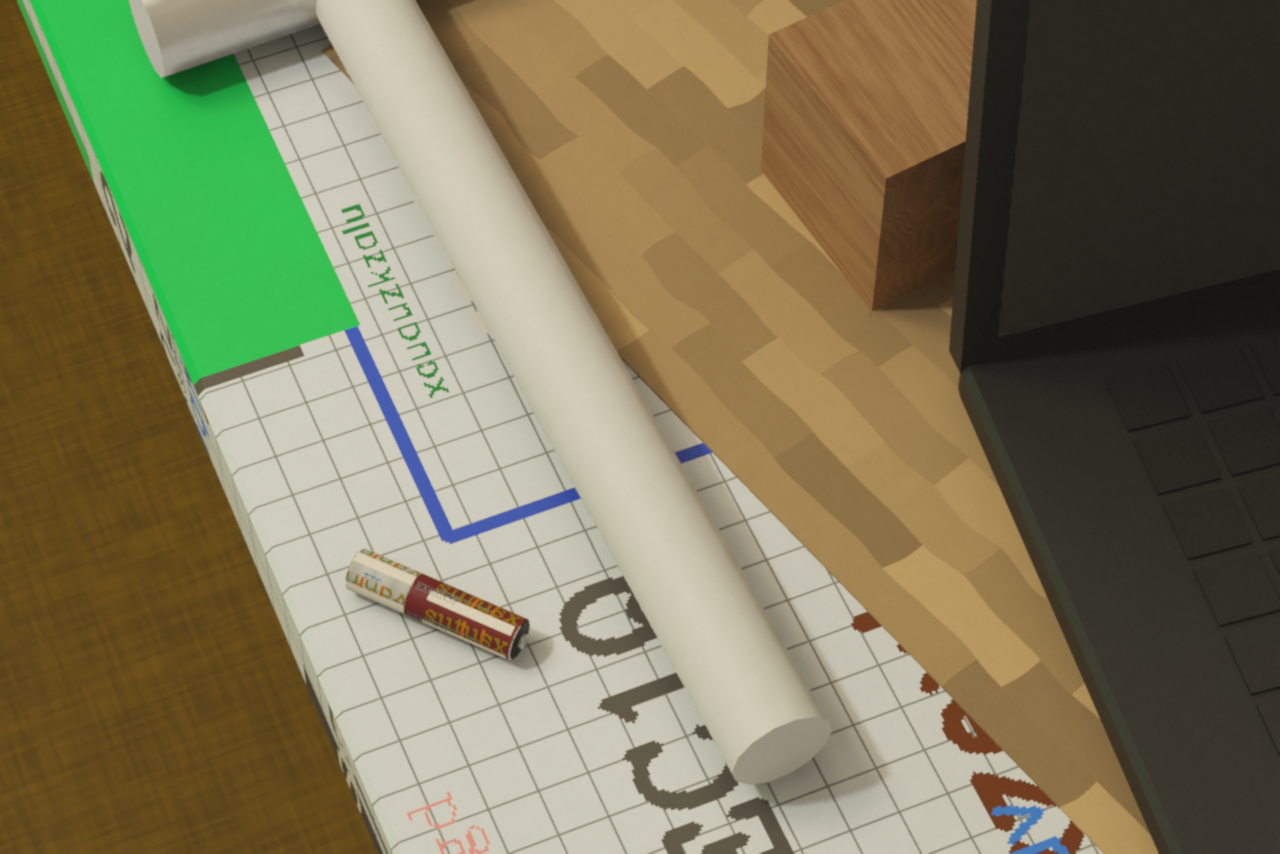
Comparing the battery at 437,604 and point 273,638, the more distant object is point 273,638.
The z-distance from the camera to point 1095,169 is 76 centimetres.
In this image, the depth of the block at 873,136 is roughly 79 centimetres.
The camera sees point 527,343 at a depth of 79 centimetres.
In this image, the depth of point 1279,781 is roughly 74 centimetres.
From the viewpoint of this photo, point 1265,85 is 76 centimetres away.
